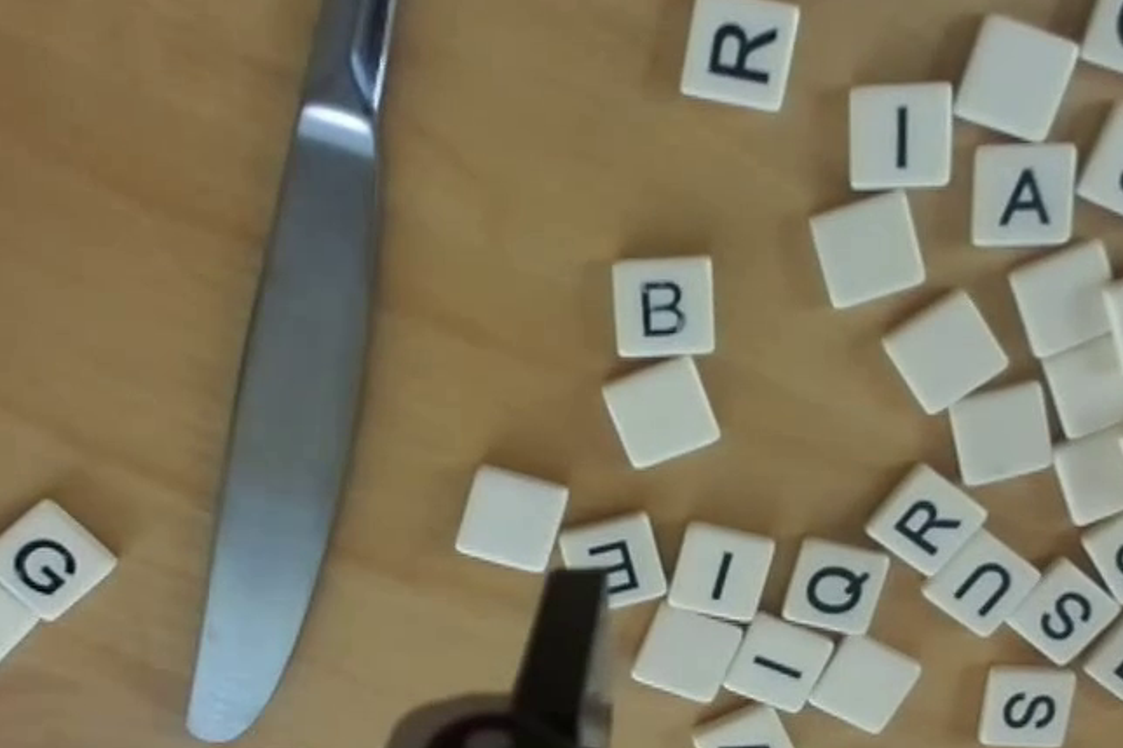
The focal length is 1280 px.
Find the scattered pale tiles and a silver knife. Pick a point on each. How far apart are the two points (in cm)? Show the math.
Scattered pale tiles: pixel (902, 135), depth ~ 23.7 cm
Silver knife: pixel (297, 377), depth ~ 24.5 cm
Difference in the image plane ~ 12.3 cm
Depth difference = 24.5 - 23.7 = 0.8 cm
Straight-line distance = sqrt(difference in the image plane**2 + depth difference**2) = sqrt(12.3**2 + 0.8**2) = 12.3 cm
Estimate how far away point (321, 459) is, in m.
0.25
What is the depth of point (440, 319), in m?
0.25
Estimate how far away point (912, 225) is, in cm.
24.5
